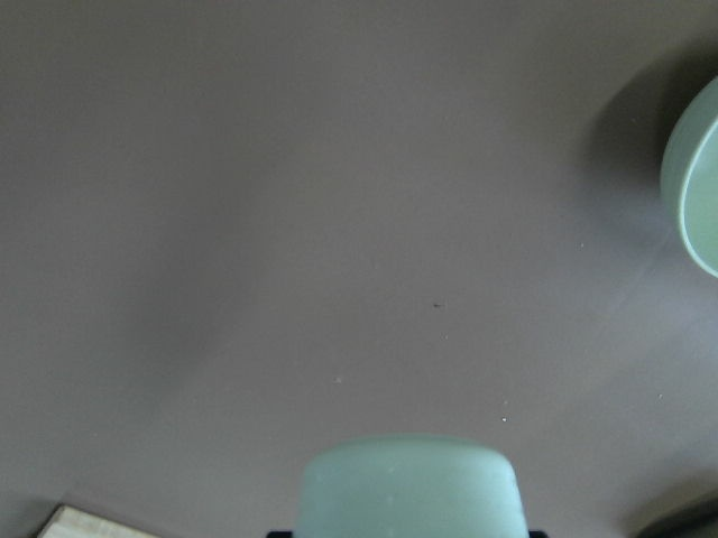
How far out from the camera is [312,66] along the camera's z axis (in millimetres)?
285

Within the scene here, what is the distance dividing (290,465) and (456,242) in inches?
8.61

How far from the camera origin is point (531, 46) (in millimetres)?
289

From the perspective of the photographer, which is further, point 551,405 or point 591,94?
point 551,405

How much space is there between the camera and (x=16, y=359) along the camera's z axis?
346mm

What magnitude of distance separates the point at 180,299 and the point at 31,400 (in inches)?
5.32

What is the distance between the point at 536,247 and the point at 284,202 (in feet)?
0.547

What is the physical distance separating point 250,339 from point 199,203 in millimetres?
100

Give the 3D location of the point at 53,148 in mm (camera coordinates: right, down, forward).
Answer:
(-173, -67, 292)

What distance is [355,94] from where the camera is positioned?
29.2 centimetres

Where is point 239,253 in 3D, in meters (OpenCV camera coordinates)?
(-0.076, -0.009, 0.328)

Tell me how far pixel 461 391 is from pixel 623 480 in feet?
0.594

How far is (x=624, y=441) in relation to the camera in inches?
16.64

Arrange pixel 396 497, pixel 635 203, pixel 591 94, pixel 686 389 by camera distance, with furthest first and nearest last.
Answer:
pixel 686 389 > pixel 635 203 > pixel 591 94 > pixel 396 497

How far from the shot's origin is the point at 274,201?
31.5cm

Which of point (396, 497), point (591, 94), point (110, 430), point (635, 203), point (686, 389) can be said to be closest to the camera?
point (396, 497)

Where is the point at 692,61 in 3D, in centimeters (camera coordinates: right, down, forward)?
(19.2, -11.9, 29.8)

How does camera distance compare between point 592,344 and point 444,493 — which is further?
point 592,344

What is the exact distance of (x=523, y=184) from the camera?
0.323 metres

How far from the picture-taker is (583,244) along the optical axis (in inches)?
13.55

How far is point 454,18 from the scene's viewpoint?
0.917ft

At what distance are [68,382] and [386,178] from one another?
0.847 feet

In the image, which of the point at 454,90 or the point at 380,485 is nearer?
the point at 380,485
